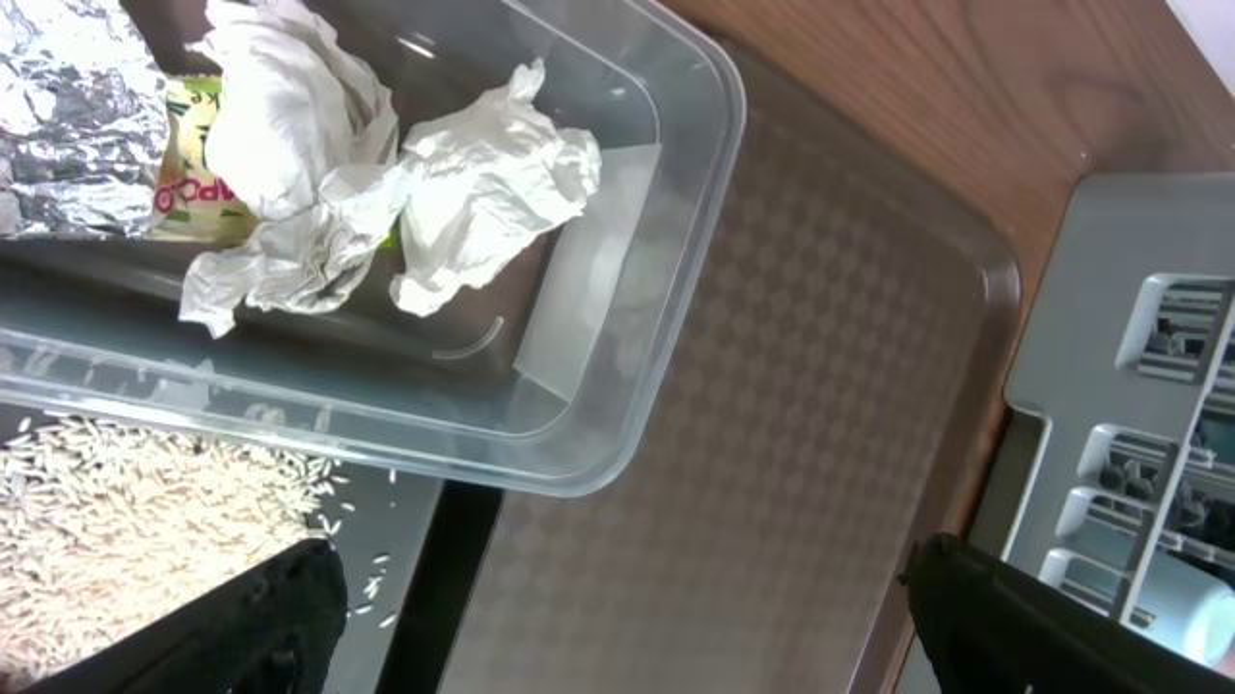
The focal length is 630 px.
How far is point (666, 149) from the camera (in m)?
0.20
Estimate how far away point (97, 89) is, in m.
0.17
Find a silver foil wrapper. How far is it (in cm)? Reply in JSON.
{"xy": [83, 122], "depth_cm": 17.4}
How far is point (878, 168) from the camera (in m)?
0.33
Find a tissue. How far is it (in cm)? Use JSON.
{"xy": [504, 172], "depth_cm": 18.5}
